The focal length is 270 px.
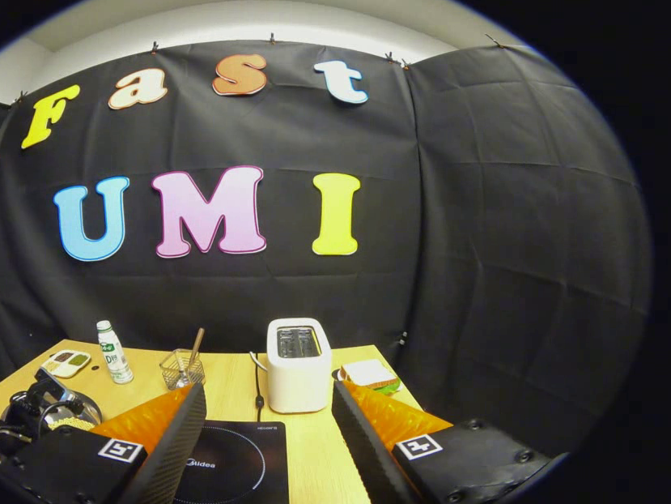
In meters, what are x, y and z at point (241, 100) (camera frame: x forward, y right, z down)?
(0.760, -0.292, -0.641)

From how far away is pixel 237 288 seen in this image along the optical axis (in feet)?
2.718

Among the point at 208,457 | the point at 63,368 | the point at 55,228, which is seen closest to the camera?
the point at 208,457

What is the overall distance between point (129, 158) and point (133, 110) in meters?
0.237

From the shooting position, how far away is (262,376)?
600 millimetres

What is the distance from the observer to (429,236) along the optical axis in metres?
1.019

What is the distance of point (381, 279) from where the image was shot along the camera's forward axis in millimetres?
1014

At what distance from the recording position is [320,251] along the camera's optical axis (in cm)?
91.6

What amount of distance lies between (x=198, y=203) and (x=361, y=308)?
0.733 meters

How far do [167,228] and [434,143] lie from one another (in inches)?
43.69

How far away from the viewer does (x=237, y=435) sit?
0.317 metres

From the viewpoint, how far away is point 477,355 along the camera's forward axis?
31.52 inches

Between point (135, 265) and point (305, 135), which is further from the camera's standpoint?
point (305, 135)

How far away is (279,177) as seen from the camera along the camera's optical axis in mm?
839

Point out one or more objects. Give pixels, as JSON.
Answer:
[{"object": "cooktop", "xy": [230, 476]}, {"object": "pot", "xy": [72, 415]}]

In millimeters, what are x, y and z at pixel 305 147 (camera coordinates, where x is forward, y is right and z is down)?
(860, -85, -423)

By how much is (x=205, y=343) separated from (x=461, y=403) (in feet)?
3.423

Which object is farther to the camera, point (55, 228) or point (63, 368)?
point (55, 228)
